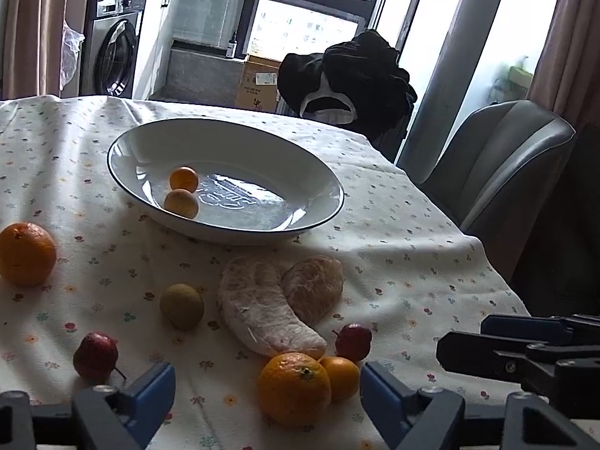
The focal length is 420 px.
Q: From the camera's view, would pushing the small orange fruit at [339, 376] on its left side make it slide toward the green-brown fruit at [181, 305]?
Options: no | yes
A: no
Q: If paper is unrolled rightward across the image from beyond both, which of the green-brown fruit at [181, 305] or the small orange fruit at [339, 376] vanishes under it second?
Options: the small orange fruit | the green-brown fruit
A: the small orange fruit
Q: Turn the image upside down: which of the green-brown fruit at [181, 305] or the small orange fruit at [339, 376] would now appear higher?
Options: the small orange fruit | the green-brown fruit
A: the small orange fruit
